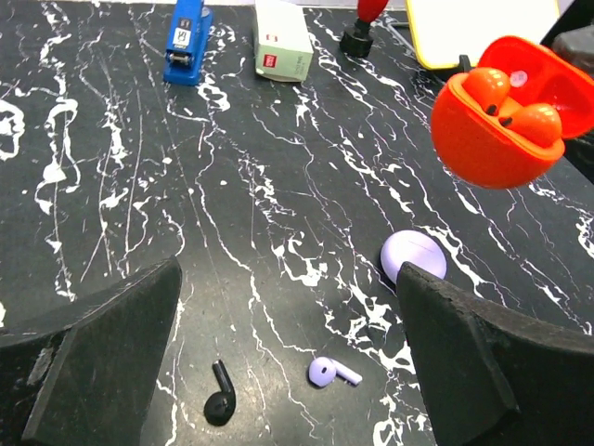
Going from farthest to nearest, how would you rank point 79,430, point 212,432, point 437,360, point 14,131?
point 14,131
point 212,432
point 437,360
point 79,430

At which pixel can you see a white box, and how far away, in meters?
[283, 42], 0.363 meters

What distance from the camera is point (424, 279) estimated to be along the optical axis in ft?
0.40

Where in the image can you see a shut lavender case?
[415, 256]

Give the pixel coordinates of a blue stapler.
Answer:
(188, 32)

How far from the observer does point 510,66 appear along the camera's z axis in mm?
135

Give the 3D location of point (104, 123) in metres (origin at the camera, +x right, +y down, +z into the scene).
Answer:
(-0.154, -0.085, 0.299)

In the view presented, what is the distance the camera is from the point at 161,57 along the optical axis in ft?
1.21

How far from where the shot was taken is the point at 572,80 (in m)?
0.12

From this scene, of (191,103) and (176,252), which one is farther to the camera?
(191,103)

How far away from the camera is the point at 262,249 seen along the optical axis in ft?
0.86

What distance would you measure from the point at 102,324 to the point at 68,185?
0.683 feet

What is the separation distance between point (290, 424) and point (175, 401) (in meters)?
0.06

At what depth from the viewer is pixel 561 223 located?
1.165 ft

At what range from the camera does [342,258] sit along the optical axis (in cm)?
27.3

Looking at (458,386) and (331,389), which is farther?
(331,389)

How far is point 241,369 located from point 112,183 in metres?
0.16

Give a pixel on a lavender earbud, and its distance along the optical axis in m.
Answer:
(329,373), 0.211 m

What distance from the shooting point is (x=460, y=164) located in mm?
146

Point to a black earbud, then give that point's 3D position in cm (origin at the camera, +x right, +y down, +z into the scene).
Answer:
[220, 398], at (-3.7, 9.1, 19.1)

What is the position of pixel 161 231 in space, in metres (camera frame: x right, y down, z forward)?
(-0.090, 0.004, 0.253)

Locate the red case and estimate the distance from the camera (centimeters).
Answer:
(505,110), 13.2 centimeters

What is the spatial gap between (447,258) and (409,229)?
0.124 feet
